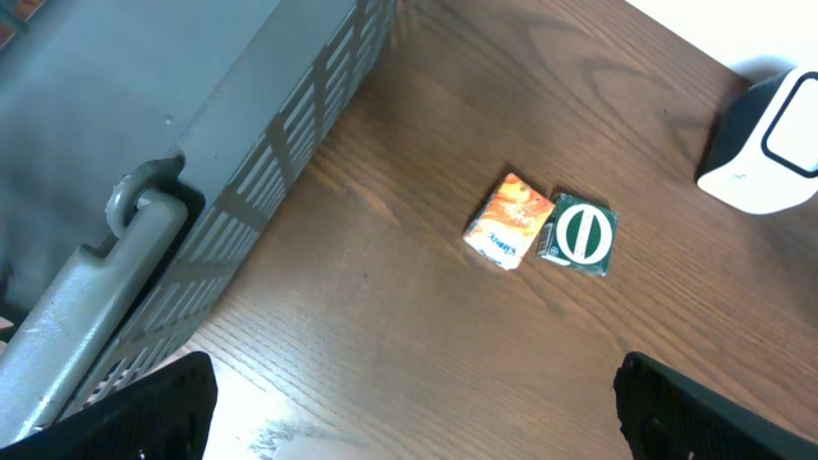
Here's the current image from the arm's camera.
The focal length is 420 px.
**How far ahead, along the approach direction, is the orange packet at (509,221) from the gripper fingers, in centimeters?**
26.6 centimeters

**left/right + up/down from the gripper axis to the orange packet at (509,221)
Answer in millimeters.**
right 86 millimeters; down 83 millimeters

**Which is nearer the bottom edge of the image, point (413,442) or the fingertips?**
point (413,442)

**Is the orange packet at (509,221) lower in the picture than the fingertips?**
no

